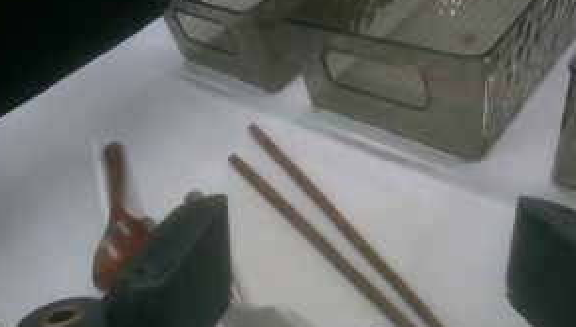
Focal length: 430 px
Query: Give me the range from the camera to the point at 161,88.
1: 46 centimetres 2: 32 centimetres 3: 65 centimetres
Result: 1
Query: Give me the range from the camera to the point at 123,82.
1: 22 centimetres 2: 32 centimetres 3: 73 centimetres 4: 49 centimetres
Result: 4
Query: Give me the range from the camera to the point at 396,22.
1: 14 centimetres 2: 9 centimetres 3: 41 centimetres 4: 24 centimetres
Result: 3
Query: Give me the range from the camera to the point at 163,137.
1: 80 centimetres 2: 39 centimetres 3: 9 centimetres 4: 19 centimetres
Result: 2
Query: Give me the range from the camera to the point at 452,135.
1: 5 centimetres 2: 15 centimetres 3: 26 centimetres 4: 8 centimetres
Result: 3
